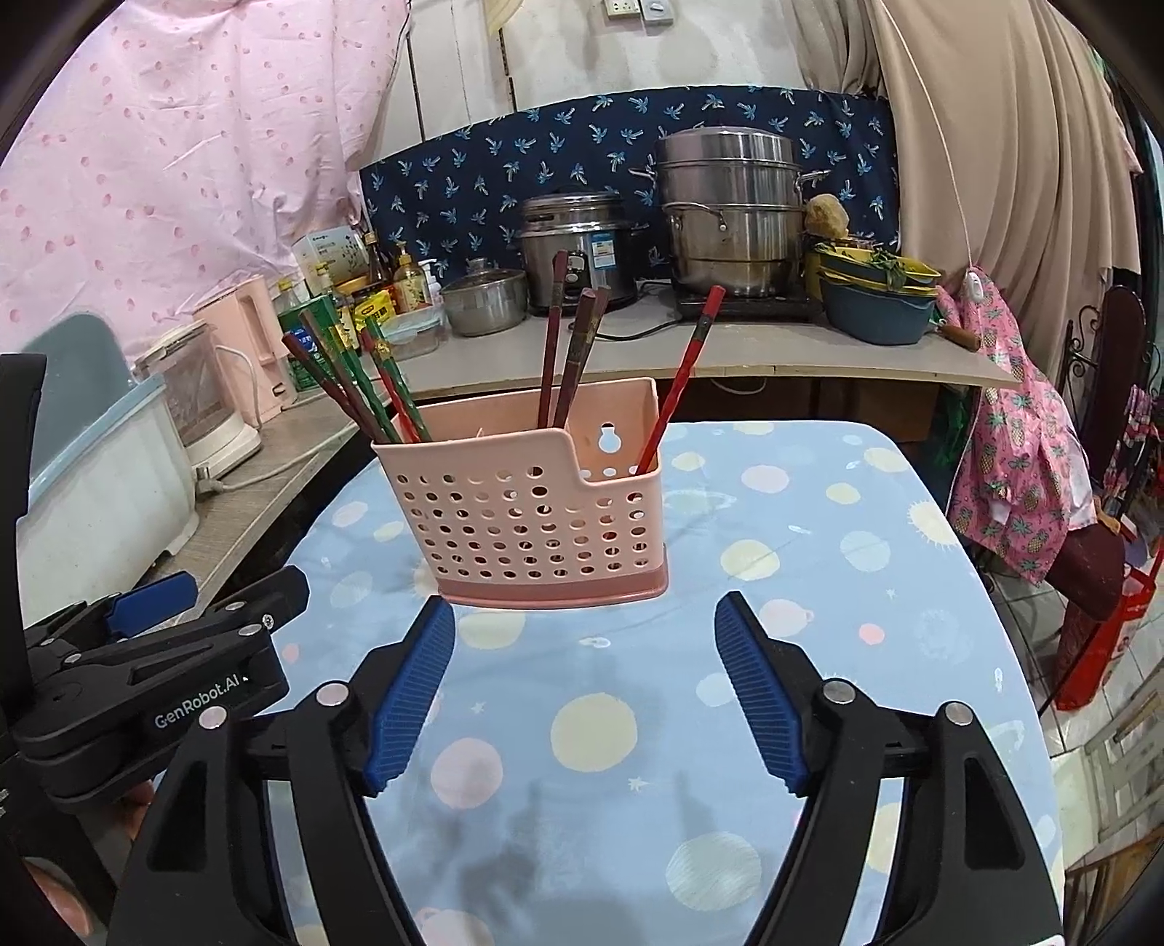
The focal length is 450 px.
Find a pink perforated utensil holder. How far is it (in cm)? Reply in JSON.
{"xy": [519, 517], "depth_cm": 28.5}
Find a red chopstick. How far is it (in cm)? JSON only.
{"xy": [713, 303], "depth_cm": 25.8}
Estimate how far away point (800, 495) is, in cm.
38.7
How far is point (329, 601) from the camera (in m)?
0.361
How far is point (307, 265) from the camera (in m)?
0.876
